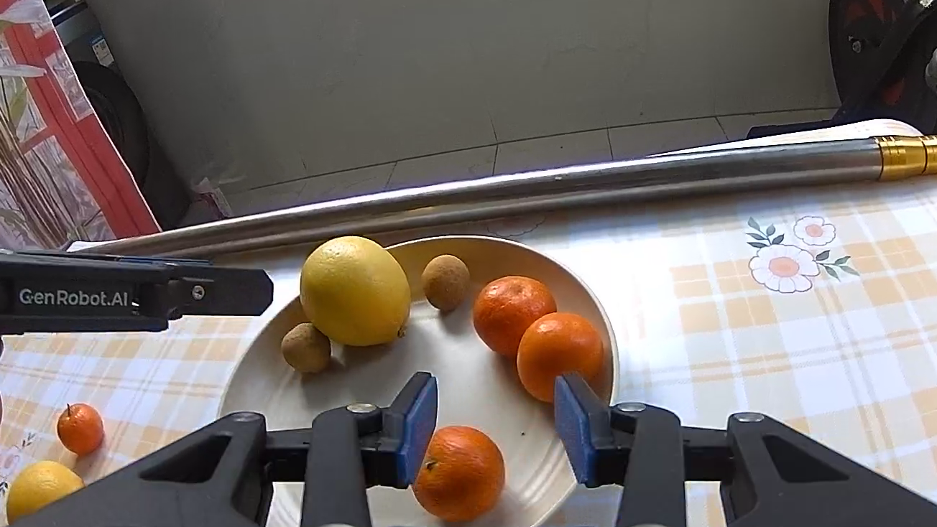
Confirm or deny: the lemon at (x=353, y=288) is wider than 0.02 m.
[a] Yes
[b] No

[a]

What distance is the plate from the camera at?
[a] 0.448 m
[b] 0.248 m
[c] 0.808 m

[b]

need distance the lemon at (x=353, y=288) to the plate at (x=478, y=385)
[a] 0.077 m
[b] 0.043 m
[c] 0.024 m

[a]

